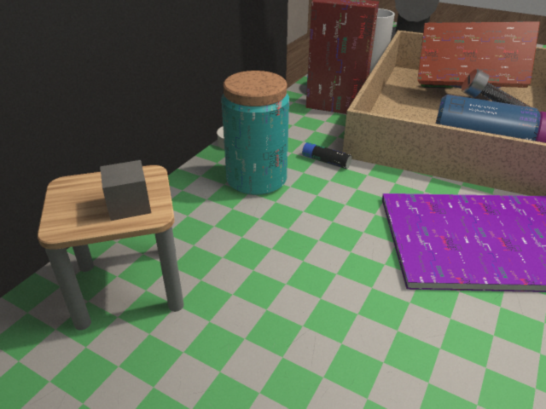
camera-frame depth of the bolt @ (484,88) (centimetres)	68
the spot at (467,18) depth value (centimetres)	426
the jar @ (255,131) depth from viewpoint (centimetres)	56
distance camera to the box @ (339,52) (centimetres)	75
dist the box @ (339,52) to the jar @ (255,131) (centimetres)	28
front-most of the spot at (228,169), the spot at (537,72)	spot at (228,169)
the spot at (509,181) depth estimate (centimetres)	62
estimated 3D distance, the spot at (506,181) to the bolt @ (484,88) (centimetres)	15
